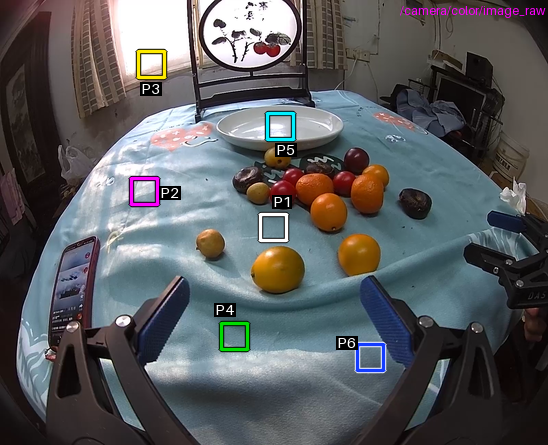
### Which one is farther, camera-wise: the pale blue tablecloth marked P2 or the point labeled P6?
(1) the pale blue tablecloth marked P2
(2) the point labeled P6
1

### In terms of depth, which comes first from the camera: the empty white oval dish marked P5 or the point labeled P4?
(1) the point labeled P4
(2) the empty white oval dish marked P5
1

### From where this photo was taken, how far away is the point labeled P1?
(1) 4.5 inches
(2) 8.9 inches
2

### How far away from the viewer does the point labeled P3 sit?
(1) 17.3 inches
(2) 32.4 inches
2

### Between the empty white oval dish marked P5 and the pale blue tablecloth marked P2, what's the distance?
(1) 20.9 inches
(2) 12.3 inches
2

